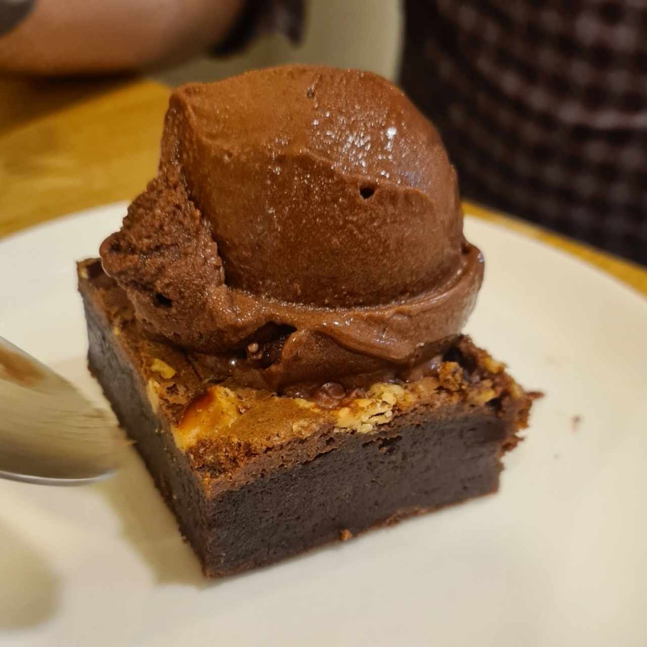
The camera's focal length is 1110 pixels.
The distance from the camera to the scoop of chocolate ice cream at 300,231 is 18.7 cm.
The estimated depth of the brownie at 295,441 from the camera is 19.3 cm.
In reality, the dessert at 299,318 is 6.7 cm wide.
